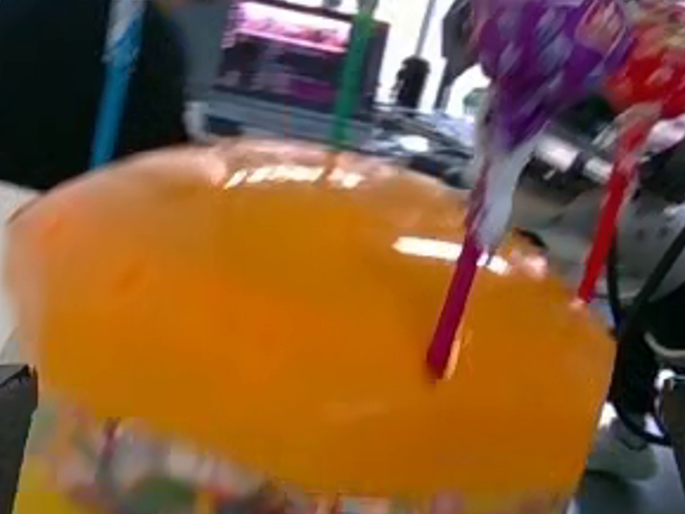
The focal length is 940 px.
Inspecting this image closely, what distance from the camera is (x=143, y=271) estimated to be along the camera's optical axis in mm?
163

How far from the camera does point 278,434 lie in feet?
0.487

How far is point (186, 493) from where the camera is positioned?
0.151 m

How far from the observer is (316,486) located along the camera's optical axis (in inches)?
5.89

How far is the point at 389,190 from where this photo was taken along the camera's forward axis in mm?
187

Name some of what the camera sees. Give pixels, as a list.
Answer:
- seated person (84, 10)

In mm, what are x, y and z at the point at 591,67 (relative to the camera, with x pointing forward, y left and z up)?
(142, -36, 28)

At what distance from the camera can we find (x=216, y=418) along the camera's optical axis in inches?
5.91

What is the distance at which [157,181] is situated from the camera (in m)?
0.186

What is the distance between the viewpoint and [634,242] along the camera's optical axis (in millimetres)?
451

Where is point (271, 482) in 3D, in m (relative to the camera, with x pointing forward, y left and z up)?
(0.149, 0.012, -0.037)

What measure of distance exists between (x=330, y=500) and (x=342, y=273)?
1.51 inches

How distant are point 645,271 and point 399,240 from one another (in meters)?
0.316
